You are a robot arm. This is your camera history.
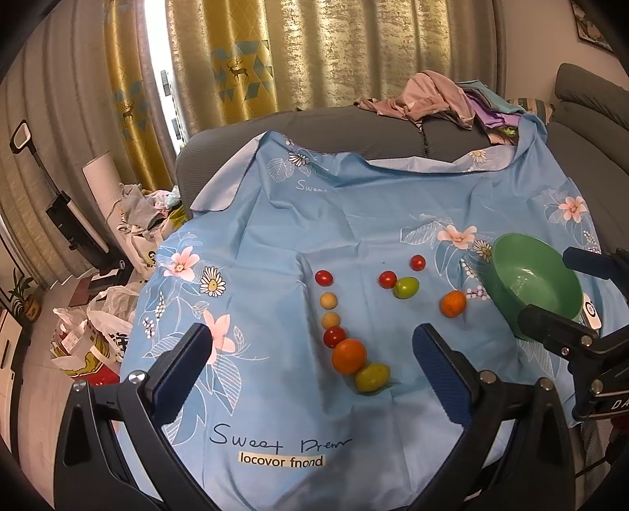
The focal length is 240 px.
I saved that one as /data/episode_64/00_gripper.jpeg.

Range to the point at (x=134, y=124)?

Approx. 732 millimeters.

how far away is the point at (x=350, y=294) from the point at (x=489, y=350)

Approx. 234 millimeters.

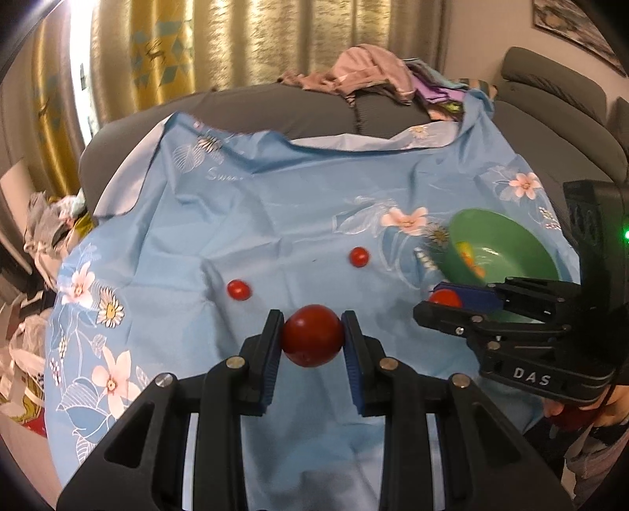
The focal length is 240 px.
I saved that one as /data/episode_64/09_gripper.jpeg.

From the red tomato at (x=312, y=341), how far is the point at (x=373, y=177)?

Approx. 487 millimeters.

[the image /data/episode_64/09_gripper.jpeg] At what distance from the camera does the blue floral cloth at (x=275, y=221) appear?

Approx. 377 millimeters.

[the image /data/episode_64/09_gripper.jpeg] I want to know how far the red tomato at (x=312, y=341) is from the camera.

Approx. 103 millimeters.

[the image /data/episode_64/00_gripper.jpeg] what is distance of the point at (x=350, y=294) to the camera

Approx. 385 millimeters.

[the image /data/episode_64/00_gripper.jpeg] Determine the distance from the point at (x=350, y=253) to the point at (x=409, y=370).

Approx. 228 millimeters.

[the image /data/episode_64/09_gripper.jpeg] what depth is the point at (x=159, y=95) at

Approx. 600 millimeters.

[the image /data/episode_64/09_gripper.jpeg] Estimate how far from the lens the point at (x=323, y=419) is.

Approx. 191 millimeters.

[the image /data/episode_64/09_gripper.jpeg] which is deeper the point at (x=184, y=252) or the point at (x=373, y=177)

The point at (x=373, y=177).

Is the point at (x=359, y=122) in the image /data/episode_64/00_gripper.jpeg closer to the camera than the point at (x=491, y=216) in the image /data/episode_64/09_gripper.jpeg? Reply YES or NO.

NO.

